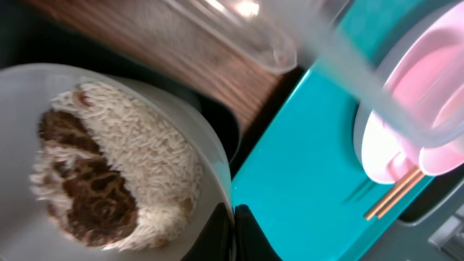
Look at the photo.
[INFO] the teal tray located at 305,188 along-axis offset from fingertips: 12.0 centimetres.
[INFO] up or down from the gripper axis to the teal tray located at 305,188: Down.
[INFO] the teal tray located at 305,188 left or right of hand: Right.
